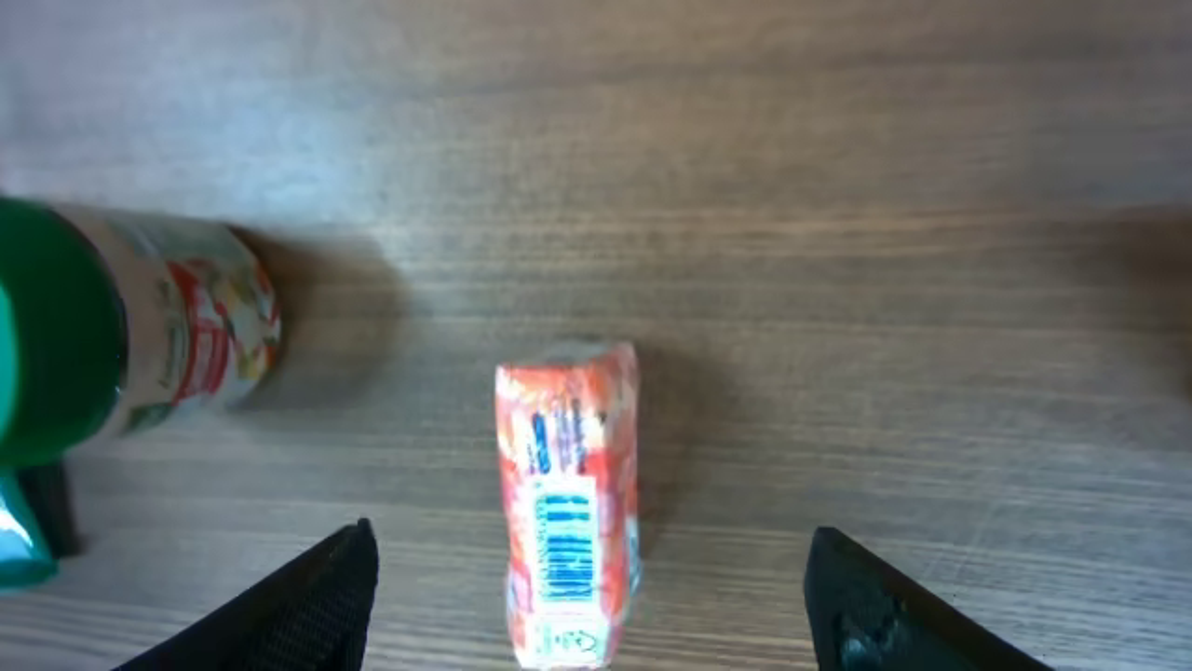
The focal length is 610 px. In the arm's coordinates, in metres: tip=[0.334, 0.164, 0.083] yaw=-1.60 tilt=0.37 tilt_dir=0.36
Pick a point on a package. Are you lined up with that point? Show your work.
Package: pixel (568, 390)
Spot straight below the gripper: (617, 471)
Error right in the picture: about -0.011 m
Error up in the picture: about 0.020 m
Picture right, in the arm's axes = (cos(yaw), sin(yaw)) = (cos(-1.60), sin(-1.60)) = (-0.029, -1.000)
Picture up, in the arm's axes = (-sin(yaw), cos(yaw)) = (1.000, -0.029)
Move = error right * picture right + error up * picture up = -0.011 * (-0.029, -1.000) + 0.020 * (1.000, -0.029) = (0.020, 0.010) m
New position = tip + move = (0.334, 0.164) + (0.020, 0.010) = (0.354, 0.174) m
Distance to move = sqrt(0.020^2 + 0.010^2) = 0.022 m
Lined up (within 0.02 m)? 0.022 >= 0.02, so no
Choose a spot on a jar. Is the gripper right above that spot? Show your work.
Jar: pixel (138, 301)
Spot straight below the gripper: (617, 471)
Error right in the picture: about -0.120 m
Error up in the picture: about 0.038 m
Picture right, in the arm's axes = (cos(yaw), sin(yaw)) = (cos(-1.60), sin(-1.60)) = (-0.029, -1.000)
Picture up, in the arm's axes = (-sin(yaw), cos(yaw)) = (1.000, -0.029)
Move = error right * picture right + error up * picture up = -0.120 * (-0.029, -1.000) + 0.038 * (1.000, -0.029) = (0.041, 0.119) m
New position = tip + move = (0.334, 0.164) + (0.041, 0.119) = (0.375, 0.283) m
Distance to move = sqrt(0.041^2 + 0.119^2) = 0.126 m
Lined up (within 0.02 m)? 0.126 >= 0.02, so no
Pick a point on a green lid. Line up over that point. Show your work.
Green lid: pixel (60, 301)
Spot straight below the gripper: (617, 471)
Error right in the picture: about -0.122 m
Error up in the picture: about 0.038 m
Picture right, in the arm's axes = (cos(yaw), sin(yaw)) = (cos(-1.60), sin(-1.60)) = (-0.029, -1.000)
Picture up, in the arm's axes = (-sin(yaw), cos(yaw)) = (1.000, -0.029)
Move = error right * picture right + error up * picture up = -0.122 * (-0.029, -1.000) + 0.038 * (1.000, -0.029) = (0.042, 0.121) m
New position = tip + move = (0.334, 0.164) + (0.042, 0.121) = (0.376, 0.285) m
Distance to move = sqrt(0.042^2 + 0.121^2) = 0.128 m
Lined up before the move (within 0.02 m)? 0.128 >= 0.02, so no
